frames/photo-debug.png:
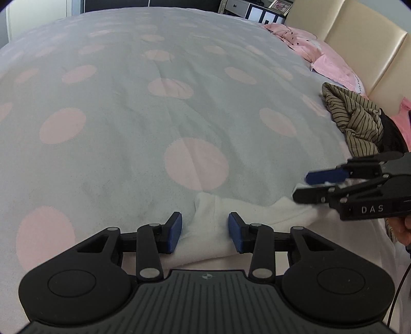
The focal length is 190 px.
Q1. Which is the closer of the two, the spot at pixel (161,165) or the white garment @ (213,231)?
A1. The white garment @ (213,231).

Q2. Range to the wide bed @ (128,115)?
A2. 22.3cm.

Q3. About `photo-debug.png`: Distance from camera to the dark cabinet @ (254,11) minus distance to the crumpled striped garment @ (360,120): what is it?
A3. 74.6cm.

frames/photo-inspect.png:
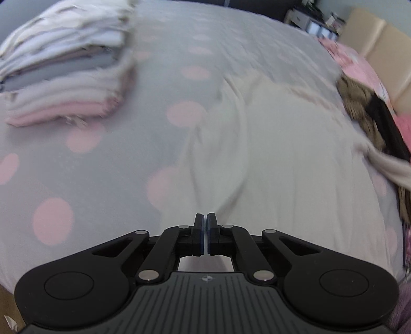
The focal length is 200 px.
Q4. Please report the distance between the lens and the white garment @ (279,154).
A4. 31.5cm.

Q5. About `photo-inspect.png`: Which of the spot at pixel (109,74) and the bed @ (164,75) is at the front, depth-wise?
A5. The spot at pixel (109,74).

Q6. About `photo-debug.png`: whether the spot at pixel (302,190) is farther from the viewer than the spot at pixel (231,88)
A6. No.

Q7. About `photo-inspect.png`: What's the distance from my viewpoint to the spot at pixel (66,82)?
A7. 21.8cm.

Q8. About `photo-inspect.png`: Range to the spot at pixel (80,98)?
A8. 24.4cm.

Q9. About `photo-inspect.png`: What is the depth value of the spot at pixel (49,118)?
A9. 25.5cm.

